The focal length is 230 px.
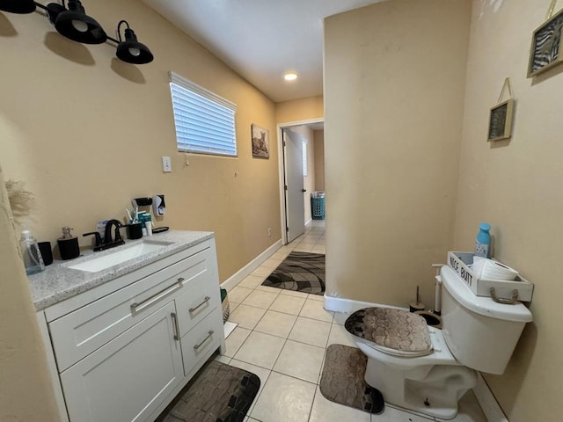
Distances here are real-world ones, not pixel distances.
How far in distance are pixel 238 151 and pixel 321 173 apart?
4018 millimetres

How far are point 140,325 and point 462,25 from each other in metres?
2.49

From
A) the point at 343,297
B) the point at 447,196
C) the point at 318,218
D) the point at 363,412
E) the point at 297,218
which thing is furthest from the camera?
the point at 318,218

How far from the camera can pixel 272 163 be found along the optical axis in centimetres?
350

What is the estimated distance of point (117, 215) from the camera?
55.7 inches

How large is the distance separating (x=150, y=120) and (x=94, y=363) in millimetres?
1442

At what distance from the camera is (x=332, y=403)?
49.6 inches

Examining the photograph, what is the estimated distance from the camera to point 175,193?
1.81 meters

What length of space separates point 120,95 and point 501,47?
2.09 metres

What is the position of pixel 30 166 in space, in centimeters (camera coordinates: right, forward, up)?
(-115, 105, 20)

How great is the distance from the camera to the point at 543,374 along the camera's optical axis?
850 millimetres

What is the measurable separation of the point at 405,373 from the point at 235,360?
1.05 meters

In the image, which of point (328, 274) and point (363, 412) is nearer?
point (363, 412)

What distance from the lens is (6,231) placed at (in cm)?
38

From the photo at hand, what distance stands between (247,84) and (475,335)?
9.90 feet

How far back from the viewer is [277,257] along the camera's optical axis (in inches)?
136

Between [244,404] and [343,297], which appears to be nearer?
[244,404]

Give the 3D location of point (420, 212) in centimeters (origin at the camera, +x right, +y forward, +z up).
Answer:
(104, 171, -1)

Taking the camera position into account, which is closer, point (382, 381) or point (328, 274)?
point (382, 381)

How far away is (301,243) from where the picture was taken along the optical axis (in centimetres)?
411

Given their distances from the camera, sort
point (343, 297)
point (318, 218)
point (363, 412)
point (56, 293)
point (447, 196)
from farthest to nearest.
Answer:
point (318, 218), point (343, 297), point (447, 196), point (363, 412), point (56, 293)

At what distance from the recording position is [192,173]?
6.48 ft

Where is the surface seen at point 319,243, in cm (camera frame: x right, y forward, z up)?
(68, 410, -57)
